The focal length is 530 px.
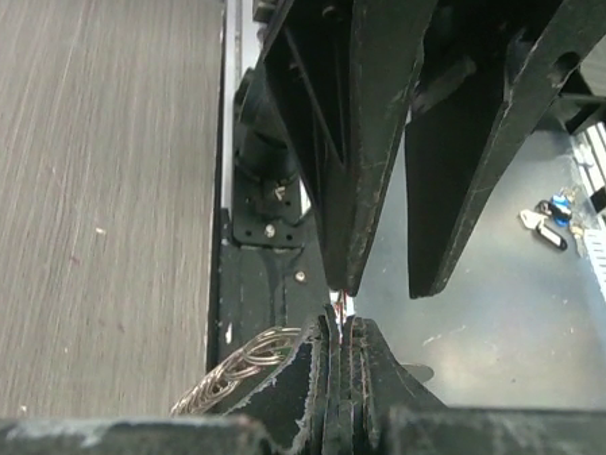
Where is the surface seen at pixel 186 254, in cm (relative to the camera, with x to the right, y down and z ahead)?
(-10.5, 2.5, 49.8)

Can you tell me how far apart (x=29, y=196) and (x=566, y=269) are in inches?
22.95

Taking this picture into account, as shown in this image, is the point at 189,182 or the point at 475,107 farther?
the point at 189,182

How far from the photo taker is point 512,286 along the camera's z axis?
0.583 m

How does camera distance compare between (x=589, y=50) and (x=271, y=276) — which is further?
(x=271, y=276)

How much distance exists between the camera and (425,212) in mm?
170

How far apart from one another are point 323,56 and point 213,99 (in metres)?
0.479

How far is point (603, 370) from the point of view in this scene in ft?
1.823

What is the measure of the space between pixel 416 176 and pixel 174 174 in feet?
1.318

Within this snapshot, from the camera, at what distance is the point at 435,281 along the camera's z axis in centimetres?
16.4

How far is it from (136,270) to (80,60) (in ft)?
0.836

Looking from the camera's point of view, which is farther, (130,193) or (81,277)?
(130,193)

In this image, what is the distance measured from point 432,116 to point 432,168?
0.055 ft

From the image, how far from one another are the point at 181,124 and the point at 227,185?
0.089 meters

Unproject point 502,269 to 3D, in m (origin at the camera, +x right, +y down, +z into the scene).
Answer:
(0.231, 0.048, 0.592)

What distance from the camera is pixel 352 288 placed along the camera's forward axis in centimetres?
15.8

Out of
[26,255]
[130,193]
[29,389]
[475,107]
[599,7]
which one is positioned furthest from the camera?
[130,193]

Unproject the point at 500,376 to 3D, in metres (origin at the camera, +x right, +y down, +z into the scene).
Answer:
(0.201, 0.151, 0.515)

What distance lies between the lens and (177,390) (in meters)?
0.429

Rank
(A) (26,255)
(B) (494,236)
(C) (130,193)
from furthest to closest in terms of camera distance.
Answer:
(B) (494,236) > (C) (130,193) > (A) (26,255)

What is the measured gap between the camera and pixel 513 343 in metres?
0.542

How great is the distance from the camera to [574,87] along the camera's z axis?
769 mm

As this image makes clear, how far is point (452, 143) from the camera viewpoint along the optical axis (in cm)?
15.8
